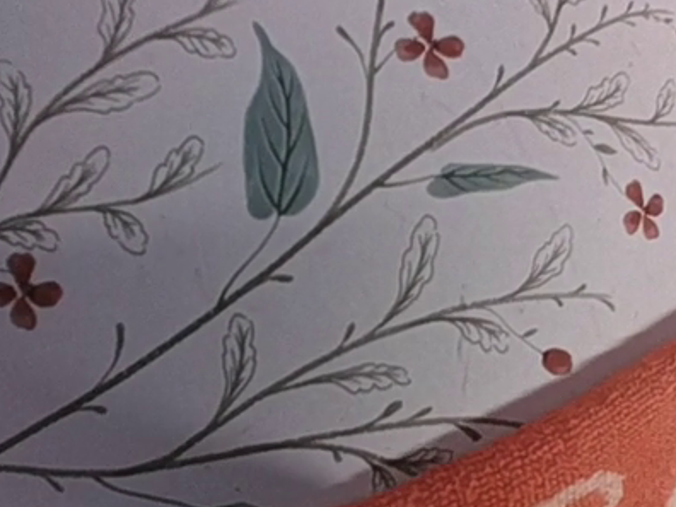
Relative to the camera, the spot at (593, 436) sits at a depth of 10.5 cm.
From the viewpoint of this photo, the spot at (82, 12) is 9.1 cm away.
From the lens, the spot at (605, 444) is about 10.6 cm away.
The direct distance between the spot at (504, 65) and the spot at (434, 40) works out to 1.6 cm.
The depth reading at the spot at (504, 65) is 11.3 cm.
